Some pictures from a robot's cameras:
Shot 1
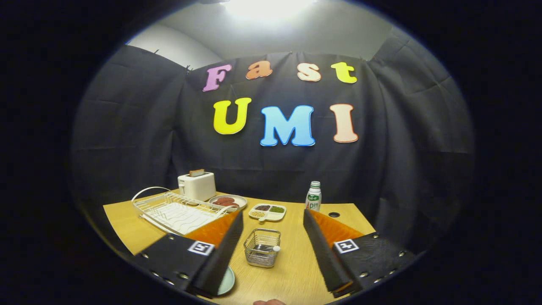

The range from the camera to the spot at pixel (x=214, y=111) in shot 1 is 92.1 centimeters.
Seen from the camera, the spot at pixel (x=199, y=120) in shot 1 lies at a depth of 93.1 centimeters.
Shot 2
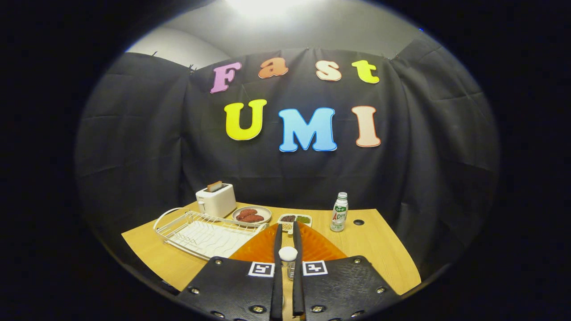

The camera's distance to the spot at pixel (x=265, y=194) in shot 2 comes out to 92.0 centimeters.
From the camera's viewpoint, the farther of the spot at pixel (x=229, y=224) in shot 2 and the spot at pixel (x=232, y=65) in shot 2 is the spot at pixel (x=232, y=65) in shot 2.
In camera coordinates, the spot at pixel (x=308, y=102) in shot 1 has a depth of 82.8 centimeters.
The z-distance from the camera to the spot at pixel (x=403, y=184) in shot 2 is 73.1 centimeters.
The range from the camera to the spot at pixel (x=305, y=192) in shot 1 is 83.7 centimeters.
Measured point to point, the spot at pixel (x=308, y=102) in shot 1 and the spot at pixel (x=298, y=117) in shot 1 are 14.4 centimeters apart.
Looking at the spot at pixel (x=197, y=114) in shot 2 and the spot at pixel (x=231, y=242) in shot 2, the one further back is the spot at pixel (x=197, y=114) in shot 2.
